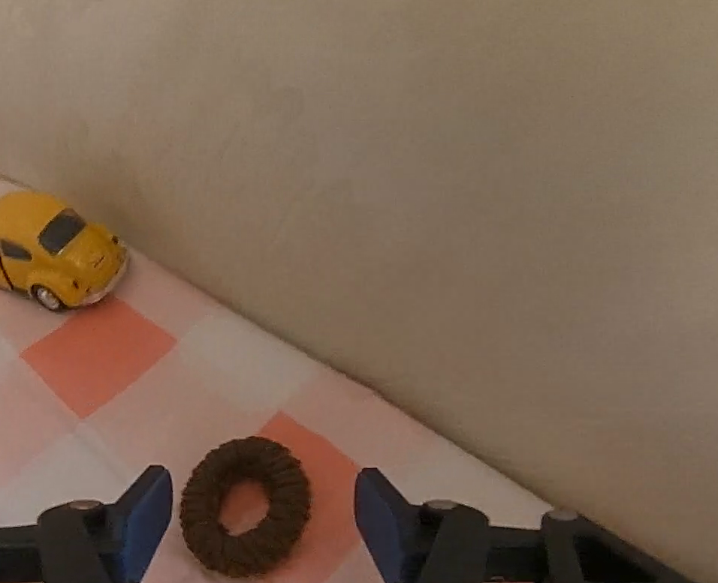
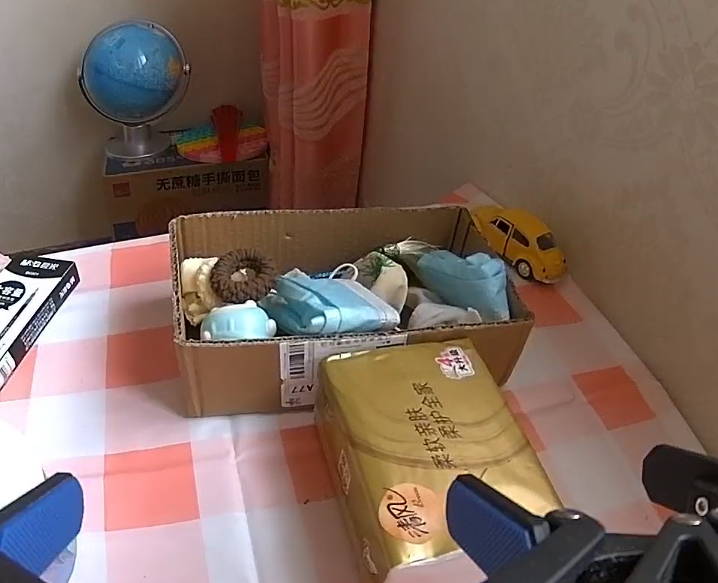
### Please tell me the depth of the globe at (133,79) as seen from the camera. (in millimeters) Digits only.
932

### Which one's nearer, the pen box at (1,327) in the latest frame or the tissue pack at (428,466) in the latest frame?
tissue pack

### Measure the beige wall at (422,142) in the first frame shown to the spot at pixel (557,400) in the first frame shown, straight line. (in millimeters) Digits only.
89

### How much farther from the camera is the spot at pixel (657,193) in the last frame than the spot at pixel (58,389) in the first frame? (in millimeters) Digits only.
193

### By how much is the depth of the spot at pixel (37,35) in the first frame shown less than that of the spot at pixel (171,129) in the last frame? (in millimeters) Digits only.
988

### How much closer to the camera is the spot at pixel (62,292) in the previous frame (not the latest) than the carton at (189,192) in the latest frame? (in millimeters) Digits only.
834

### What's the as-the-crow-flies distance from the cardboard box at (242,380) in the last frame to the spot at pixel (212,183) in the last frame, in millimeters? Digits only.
824

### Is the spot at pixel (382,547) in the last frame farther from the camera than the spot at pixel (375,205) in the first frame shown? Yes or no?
yes

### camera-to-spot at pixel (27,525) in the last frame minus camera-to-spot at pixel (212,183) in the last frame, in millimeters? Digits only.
-974

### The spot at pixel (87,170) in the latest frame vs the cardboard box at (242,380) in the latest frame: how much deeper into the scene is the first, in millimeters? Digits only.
871

